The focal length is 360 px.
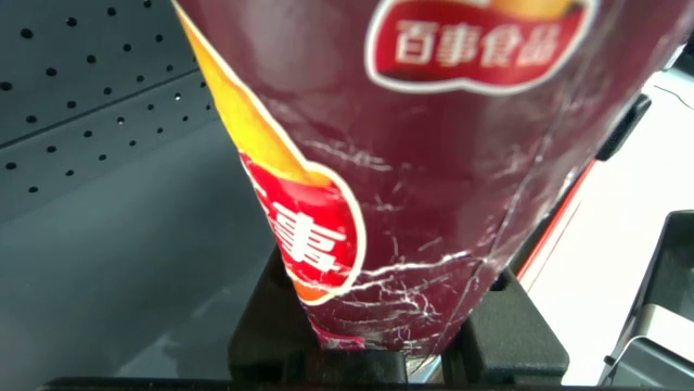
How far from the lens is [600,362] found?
0.391 meters

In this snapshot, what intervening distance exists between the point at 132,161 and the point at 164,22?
116 mm

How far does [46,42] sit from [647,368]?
617 mm

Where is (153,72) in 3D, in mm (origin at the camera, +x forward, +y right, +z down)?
(281, -154, -102)

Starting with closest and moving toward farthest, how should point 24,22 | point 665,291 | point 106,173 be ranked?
point 24,22
point 106,173
point 665,291

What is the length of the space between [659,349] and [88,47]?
0.603 m

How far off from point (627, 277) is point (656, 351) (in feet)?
0.336

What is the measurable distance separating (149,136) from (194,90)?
56 millimetres

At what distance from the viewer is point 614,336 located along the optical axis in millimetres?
413

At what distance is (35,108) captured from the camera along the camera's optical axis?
0.234 meters

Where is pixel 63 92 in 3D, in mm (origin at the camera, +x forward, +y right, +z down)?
(242, -195, -74)

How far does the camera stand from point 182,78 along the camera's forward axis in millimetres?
301

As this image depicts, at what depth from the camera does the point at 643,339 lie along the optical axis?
0.391m

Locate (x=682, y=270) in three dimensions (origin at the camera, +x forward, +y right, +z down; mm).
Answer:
(446, 427, 90)

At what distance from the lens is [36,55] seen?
223 mm

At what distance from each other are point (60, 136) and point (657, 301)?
633 mm

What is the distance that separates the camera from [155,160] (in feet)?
1.012

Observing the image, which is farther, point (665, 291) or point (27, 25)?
point (665, 291)

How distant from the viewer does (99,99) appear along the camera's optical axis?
0.261 meters

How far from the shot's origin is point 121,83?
0.878ft

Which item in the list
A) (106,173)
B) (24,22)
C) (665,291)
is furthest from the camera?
(665,291)

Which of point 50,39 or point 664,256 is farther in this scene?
point 664,256
